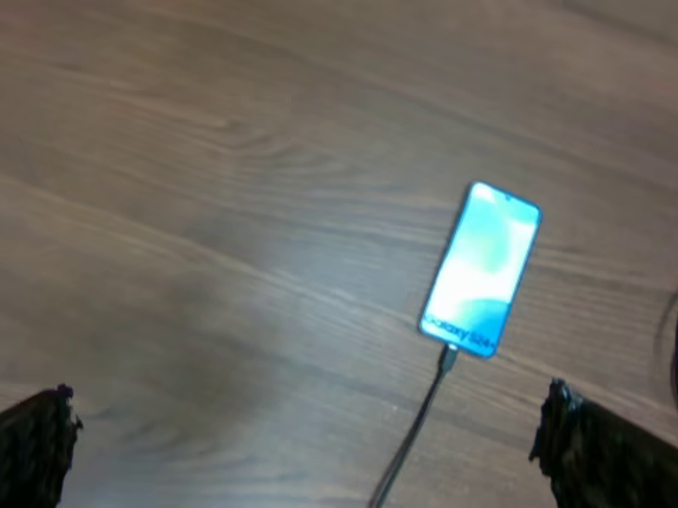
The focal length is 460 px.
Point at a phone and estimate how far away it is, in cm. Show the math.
Location: (486, 256)
Opposite edges: (454, 344), (508, 194)
Apparent span = √((508 - 454)² + (344 - 194)²) = 159 px
Real span ≈ 15.5 cm
Distance = focal length · real span / apparent span = 460 · 15.5 / 159 = 44.8 cm
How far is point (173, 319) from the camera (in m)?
0.412
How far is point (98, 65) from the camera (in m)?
0.435
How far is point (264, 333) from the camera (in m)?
0.417
